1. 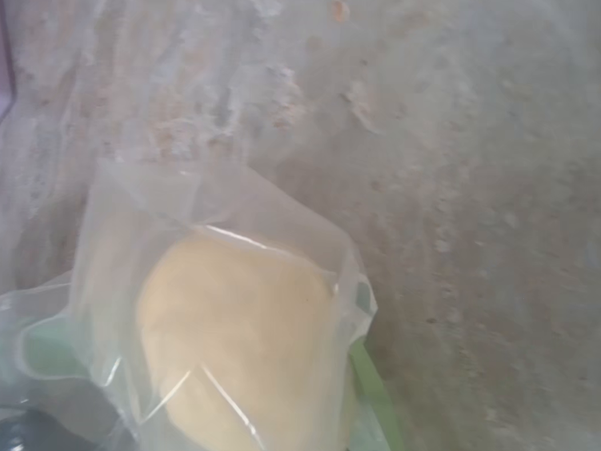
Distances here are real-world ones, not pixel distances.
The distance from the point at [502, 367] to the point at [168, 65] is 23.6 cm.
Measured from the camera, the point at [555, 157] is 13.6 cm away.
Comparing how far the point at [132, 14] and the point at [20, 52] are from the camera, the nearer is the point at [132, 14].
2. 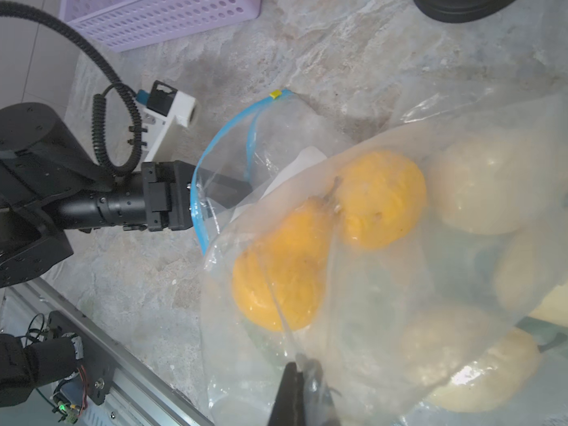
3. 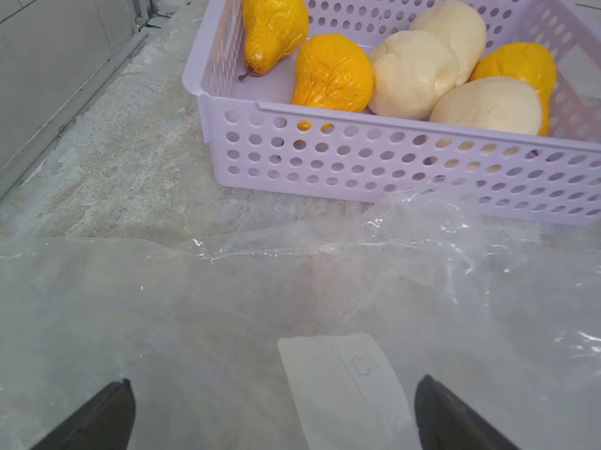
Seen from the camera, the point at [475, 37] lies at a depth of 29.5 cm.
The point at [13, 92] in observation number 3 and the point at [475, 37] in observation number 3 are 42.7 cm apart.
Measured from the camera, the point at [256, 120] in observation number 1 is 20.6 cm away.
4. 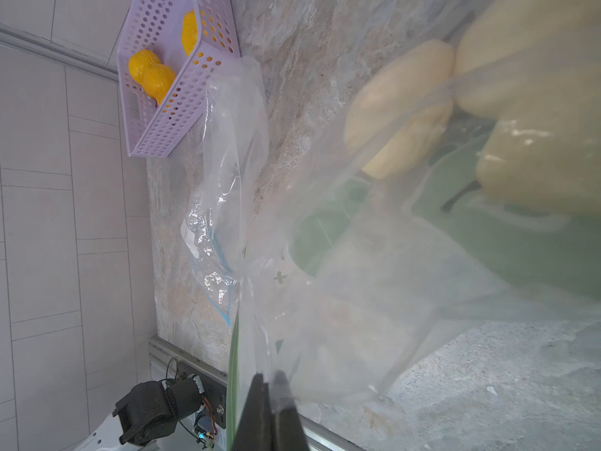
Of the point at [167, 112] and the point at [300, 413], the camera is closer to the point at [300, 413].
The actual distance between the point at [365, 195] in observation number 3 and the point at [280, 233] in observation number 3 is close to 7.3 cm.
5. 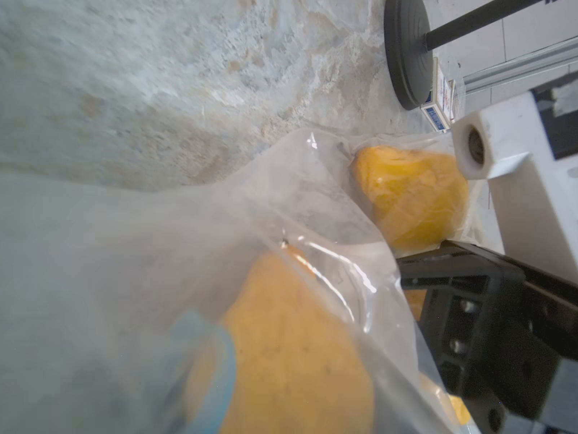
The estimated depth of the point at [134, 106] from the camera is 8.3 cm.
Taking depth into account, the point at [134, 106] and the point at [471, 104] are 77.1 cm apart.
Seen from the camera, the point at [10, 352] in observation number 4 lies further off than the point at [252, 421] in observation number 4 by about 41.8 cm.
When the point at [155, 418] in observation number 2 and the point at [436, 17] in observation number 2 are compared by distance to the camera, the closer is the point at [436, 17] in observation number 2.
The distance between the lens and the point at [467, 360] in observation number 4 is 23.0 cm.
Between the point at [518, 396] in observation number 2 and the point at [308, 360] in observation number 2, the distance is 23.1 cm.
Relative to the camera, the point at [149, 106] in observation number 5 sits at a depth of 8.7 cm.
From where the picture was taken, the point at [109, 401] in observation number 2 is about 44.7 cm away.
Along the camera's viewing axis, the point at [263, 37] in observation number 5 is 12.8 cm out.
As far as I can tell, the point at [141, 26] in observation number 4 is 53.5 cm from the camera.
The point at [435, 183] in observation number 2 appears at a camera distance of 20.4 cm.
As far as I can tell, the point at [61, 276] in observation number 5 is 6.8 cm from the camera.
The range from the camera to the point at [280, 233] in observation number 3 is 21.8 cm.
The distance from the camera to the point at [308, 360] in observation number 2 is 8.9 cm.
